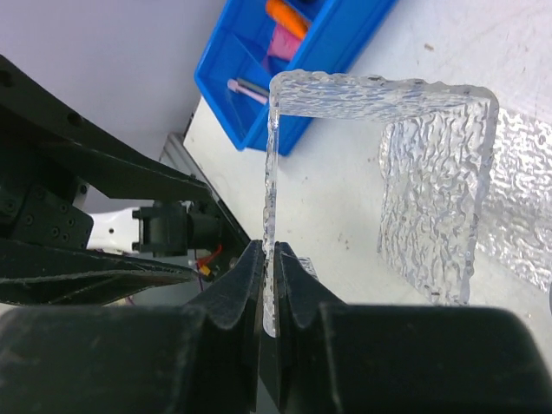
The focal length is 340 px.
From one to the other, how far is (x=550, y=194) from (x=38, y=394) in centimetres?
34.7

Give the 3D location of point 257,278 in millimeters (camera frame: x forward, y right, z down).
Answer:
(101, -6, 21)

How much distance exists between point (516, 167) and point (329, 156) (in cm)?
20.8

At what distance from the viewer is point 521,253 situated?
287mm

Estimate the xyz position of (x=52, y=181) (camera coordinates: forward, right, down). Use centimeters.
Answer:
(19.0, -12.6, -1.4)

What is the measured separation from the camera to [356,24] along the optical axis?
1.261ft

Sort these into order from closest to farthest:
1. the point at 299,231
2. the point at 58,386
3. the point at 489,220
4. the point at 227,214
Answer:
1. the point at 58,386
2. the point at 489,220
3. the point at 299,231
4. the point at 227,214

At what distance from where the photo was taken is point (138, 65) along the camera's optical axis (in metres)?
0.65

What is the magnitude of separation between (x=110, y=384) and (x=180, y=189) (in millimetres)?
182

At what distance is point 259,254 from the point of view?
0.12 metres

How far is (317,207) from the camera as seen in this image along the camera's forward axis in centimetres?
45.4

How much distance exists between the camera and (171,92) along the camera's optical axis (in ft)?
2.35

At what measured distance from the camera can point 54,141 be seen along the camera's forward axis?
0.558 feet

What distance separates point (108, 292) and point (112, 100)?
58.8 centimetres

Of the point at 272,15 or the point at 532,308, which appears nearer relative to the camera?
the point at 532,308

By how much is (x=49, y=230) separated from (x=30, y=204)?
0.059 ft

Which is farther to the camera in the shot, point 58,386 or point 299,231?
point 299,231

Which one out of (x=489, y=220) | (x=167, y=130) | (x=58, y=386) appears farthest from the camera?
(x=167, y=130)

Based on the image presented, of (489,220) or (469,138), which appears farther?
(489,220)

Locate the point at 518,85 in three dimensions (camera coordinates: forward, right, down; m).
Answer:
(0.296, 0.212, -0.106)

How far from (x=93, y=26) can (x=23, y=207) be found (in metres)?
0.54

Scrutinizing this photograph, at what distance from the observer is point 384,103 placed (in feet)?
0.53

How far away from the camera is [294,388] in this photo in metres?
0.06
